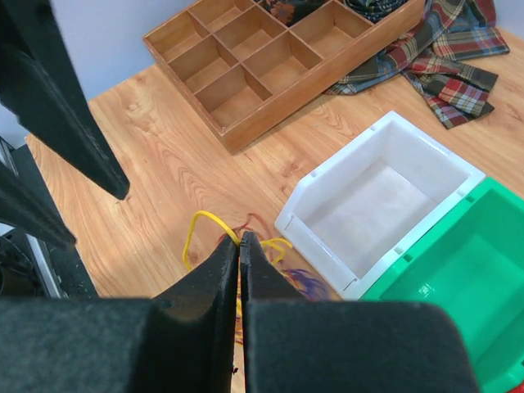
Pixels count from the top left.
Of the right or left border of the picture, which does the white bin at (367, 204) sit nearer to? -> right
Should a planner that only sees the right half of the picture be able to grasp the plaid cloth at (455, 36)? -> yes
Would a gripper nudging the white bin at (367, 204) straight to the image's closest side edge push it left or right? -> right
